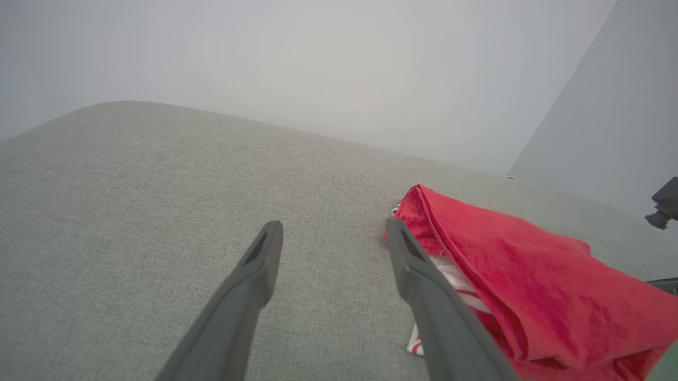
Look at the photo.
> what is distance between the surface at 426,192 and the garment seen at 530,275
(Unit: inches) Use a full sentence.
A string stretched from the surface at 426,192 to the garment seen at 530,275 would measure 4.3 inches.
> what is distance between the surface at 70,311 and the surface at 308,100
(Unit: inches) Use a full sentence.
A string stretched from the surface at 70,311 to the surface at 308,100 would measure 21.4 inches.
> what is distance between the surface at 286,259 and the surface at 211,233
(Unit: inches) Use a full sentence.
A string stretched from the surface at 286,259 to the surface at 211,233 would measure 2.9 inches.
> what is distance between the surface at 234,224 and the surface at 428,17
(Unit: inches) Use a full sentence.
A string stretched from the surface at 234,224 to the surface at 428,17 would measure 20.7 inches.
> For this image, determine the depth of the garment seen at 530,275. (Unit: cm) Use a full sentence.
The distance between the lens and the garment seen at 530,275 is 19.6 centimetres.
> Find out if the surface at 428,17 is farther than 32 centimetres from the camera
yes
